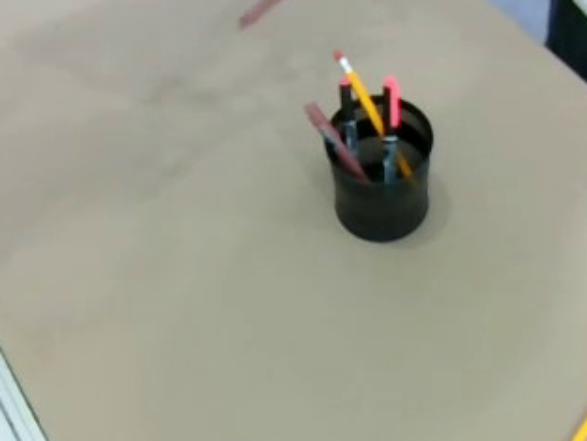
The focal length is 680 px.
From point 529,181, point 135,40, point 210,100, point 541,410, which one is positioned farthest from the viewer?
point 135,40

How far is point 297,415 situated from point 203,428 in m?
0.08

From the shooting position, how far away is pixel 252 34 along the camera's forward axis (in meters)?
0.72

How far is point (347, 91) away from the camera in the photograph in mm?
528

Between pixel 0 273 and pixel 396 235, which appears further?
pixel 0 273

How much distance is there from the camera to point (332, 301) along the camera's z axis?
56.4cm

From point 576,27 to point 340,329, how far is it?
0.59 meters

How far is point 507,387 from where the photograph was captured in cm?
50.9

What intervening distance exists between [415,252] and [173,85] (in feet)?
1.02

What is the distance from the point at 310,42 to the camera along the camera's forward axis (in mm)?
701

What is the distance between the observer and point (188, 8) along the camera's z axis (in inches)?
29.57

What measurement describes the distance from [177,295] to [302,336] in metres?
0.12

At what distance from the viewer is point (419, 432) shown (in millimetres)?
503

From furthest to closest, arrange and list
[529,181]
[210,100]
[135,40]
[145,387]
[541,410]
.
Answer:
[135,40], [210,100], [529,181], [145,387], [541,410]

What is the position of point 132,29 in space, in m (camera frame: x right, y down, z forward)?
(-0.183, -0.222, 0.749)

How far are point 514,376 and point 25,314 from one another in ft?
1.44

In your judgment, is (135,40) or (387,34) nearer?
(387,34)

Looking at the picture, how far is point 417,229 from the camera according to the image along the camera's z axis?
1.911 feet

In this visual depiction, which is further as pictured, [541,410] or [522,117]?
[522,117]

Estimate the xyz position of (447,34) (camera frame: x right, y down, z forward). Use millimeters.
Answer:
(157, -196, 683)

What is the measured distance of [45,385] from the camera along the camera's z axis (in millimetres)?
564

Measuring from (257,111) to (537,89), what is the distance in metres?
0.28

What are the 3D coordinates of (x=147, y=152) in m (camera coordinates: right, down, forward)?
(-0.143, -0.069, 0.663)
